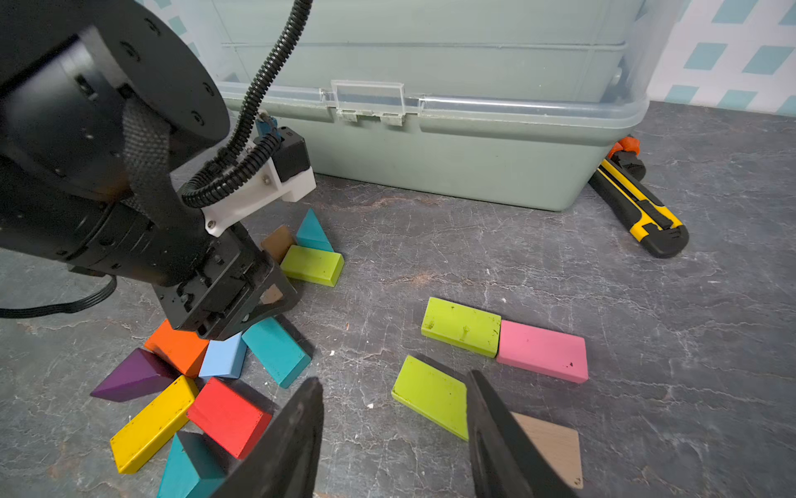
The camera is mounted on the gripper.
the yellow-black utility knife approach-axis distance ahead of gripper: 0.20 m
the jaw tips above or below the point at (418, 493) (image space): above
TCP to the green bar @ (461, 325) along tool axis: 0.11 m
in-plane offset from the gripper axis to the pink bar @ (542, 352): right by 0.11 m and down by 0.08 m
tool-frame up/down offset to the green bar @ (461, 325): down by 0.07 m
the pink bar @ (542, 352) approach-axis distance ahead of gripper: 0.09 m
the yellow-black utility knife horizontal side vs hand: right
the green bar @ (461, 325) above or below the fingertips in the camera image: above
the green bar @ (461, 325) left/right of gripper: right
